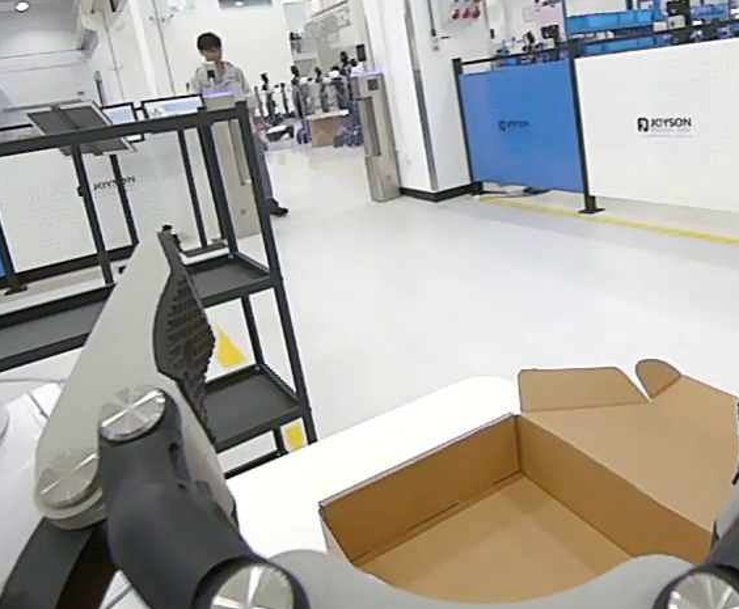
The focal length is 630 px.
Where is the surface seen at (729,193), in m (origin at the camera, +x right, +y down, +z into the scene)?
(1.808, -0.529, 3.013)

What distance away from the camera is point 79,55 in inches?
244.53

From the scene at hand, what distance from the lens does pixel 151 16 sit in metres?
5.35

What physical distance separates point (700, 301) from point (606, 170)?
1476 mm

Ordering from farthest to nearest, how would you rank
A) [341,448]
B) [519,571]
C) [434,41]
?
[434,41] → [341,448] → [519,571]

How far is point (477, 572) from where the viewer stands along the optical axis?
0.57m

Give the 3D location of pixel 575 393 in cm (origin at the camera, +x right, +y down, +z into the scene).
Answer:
(21.1, 10.3, 69.0)

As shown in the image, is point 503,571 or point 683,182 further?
point 683,182

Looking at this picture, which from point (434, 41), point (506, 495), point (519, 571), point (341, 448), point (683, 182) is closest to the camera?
point (519, 571)

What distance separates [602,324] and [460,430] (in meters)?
1.87

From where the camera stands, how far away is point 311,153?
577.1 cm

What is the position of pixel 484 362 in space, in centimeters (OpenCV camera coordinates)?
(38.2, 22.8, 239.5)

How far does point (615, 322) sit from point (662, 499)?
2061 mm

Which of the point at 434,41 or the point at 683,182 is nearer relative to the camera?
the point at 683,182

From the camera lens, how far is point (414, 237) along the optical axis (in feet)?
13.34

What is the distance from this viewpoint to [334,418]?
7.523 feet

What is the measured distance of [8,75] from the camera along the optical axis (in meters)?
5.91

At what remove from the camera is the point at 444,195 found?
4.50m

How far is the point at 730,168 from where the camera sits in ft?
9.65

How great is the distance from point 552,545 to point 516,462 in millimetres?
98

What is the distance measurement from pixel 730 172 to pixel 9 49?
6.53m

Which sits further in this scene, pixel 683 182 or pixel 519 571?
pixel 683 182

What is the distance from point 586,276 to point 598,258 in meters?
0.24
